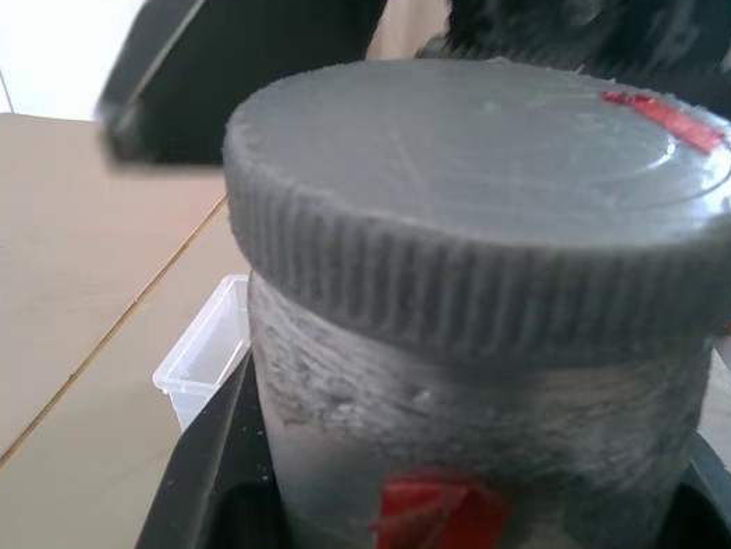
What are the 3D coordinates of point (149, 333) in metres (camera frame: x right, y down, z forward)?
(-0.142, 0.039, 0.359)

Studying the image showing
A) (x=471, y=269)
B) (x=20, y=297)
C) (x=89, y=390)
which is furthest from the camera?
(x=20, y=297)

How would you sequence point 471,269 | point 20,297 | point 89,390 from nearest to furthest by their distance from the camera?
1. point 471,269
2. point 89,390
3. point 20,297

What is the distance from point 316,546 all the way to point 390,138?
0.05 metres

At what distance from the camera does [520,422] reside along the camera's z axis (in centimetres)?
5.5

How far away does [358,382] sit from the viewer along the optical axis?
0.06 meters

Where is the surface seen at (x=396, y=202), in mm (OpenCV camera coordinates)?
(3, -6, 50)

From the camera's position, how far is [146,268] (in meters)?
0.43

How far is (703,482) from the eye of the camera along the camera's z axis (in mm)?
63

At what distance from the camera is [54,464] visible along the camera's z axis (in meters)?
0.27

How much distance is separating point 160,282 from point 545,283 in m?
0.41

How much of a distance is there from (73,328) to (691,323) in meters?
0.39

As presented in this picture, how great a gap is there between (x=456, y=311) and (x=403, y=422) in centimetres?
1.4

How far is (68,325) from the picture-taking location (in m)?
0.37

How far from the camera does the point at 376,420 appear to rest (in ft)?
0.19

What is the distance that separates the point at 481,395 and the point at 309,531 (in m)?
0.03

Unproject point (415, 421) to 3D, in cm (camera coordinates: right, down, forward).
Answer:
(0.5, 1.5, 5.6)

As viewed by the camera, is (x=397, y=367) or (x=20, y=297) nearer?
(x=397, y=367)

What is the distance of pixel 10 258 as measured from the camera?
44.3cm

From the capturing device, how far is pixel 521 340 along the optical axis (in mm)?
50

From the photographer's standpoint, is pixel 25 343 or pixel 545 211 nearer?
pixel 545 211

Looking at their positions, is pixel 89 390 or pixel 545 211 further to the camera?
pixel 89 390
